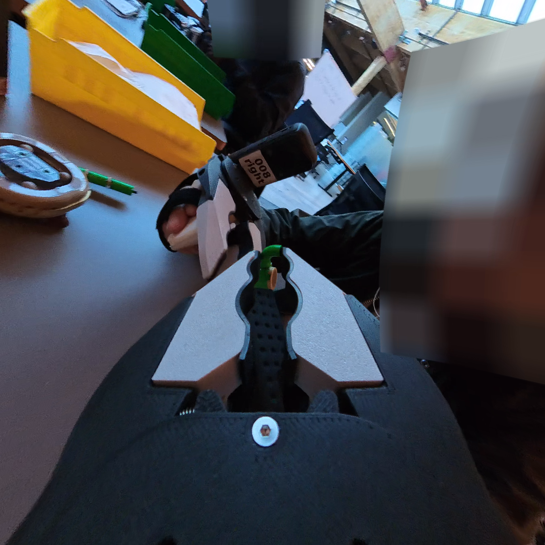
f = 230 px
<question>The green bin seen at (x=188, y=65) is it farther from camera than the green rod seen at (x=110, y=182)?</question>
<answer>yes</answer>
